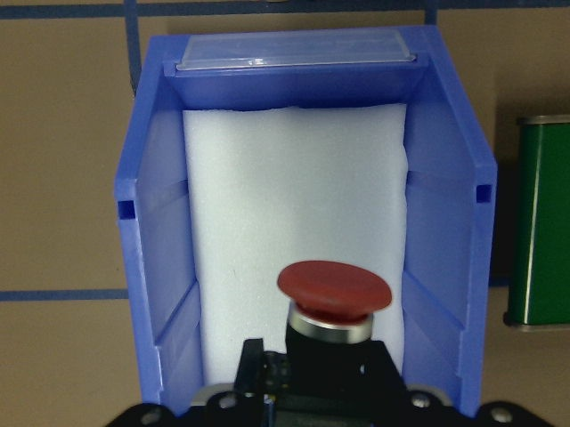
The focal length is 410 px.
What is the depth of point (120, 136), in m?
0.347
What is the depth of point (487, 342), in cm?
39.0
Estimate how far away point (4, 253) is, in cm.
36.4
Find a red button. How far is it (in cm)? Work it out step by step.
Location: (333, 291)
Opposite edges: (278, 280), (389, 302)
Apparent span = √((389 − 278)² + (302 − 280)²) = 113 px
Actual span ≈ 4.0 cm
Distance = focal length × actual span ÷ apparent span = 410 × 4.0 ÷ 113 = 14.5 cm
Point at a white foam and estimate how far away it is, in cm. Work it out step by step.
Location: (294, 184)
Opposite edges: (195, 247), (404, 240)
Apparent span = √((404 − 195)² + (247 − 240)²) = 209 px
Actual span ≈ 17.0 cm
Distance = focal length × actual span ÷ apparent span = 410 × 17.0 ÷ 209 = 33.3 cm
